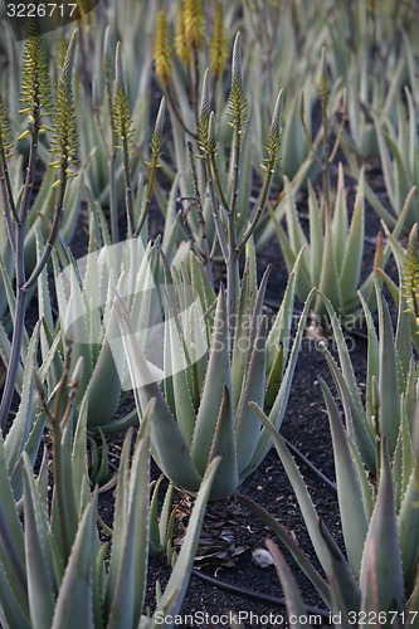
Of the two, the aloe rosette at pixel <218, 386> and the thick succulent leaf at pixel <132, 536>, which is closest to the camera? the thick succulent leaf
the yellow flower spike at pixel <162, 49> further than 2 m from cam yes
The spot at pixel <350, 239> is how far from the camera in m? 4.63 m
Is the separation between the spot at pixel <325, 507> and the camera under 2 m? no
